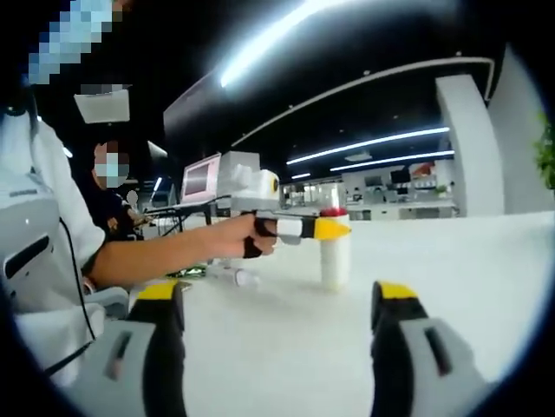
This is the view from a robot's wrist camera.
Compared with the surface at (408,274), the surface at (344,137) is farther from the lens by 409.2 centimeters.
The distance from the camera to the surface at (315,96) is 271.8 centimeters.
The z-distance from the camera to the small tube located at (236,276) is 30.4 centimeters.
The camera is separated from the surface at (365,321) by 16.9 centimeters.
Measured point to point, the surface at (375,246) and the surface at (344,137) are 458.4 centimeters apart.
